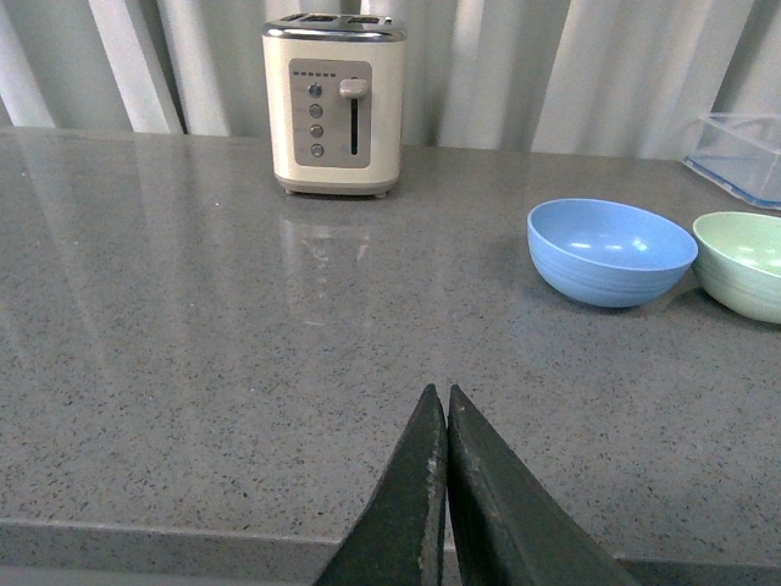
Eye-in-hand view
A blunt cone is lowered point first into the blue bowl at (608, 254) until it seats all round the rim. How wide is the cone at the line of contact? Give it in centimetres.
12.8 cm
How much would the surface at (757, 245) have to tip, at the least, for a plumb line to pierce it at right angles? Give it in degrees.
64°
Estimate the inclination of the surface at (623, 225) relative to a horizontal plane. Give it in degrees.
70°
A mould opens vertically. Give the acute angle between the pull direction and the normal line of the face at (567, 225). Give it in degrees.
67°
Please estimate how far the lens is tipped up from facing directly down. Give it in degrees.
58°
